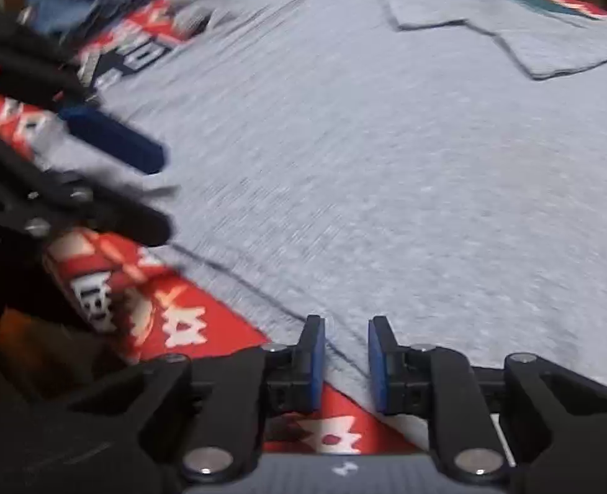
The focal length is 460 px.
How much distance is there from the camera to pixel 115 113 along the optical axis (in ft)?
0.931

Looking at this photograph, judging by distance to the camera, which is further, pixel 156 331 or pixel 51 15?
pixel 51 15

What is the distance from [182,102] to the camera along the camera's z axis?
0.285m

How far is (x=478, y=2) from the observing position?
13.80 inches

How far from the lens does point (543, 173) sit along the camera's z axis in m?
0.234

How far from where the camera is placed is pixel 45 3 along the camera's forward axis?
15.23 inches

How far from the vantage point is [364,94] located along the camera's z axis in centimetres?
28.1

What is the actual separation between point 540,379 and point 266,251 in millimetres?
153

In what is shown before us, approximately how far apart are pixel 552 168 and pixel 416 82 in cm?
10.8

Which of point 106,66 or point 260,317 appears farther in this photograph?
point 106,66

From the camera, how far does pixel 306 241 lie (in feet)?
0.712

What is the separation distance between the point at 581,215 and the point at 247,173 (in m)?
0.183

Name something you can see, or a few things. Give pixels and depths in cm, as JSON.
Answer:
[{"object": "shirt", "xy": [424, 155], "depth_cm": 24.5}]

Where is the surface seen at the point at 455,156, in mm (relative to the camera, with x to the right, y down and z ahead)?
(85, -50, 244)

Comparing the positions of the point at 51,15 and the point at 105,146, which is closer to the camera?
the point at 105,146

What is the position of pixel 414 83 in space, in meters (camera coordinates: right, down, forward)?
(0.073, -0.108, 0.286)

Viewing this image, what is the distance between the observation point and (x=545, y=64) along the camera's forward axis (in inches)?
11.61

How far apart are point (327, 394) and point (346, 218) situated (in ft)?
0.284
